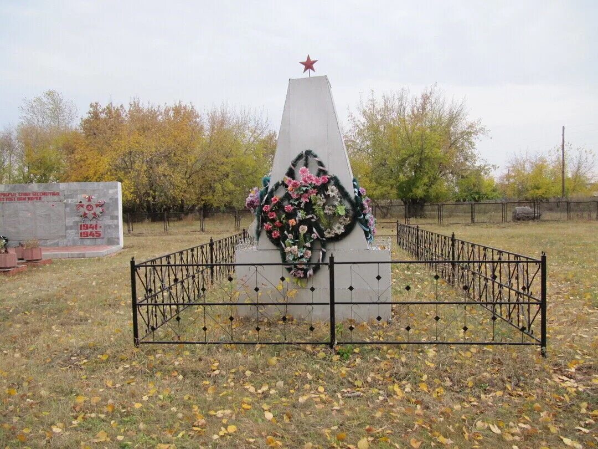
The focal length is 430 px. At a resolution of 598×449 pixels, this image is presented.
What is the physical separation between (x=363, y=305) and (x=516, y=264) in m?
1.98

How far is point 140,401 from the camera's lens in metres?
3.77

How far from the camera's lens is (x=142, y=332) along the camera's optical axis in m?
5.57

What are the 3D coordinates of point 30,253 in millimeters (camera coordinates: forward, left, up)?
(12500, 7899, -838)

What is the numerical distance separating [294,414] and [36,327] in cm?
445

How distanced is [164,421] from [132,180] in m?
26.2

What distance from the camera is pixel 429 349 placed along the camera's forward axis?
4.71 meters

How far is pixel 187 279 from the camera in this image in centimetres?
639

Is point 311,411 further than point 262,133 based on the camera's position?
No

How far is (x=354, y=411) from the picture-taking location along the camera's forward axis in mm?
3477

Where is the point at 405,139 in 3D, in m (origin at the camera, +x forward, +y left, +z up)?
(30.22, -7.53, 6.00)

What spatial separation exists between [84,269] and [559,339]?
11.2 metres

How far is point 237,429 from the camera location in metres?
3.25

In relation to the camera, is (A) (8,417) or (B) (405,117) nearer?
(A) (8,417)

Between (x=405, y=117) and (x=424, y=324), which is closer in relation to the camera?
(x=424, y=324)

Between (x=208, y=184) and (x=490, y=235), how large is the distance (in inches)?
800

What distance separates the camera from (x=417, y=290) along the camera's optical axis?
25.1 ft

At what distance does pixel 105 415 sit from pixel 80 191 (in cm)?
1406

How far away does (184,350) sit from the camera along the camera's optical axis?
490 cm

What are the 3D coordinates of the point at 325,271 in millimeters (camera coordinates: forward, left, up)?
(5930, -367, -652)

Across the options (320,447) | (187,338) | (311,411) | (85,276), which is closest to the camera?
(320,447)

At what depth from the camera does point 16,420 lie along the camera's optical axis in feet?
11.2

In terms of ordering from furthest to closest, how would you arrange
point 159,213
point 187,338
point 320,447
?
point 159,213 > point 187,338 > point 320,447
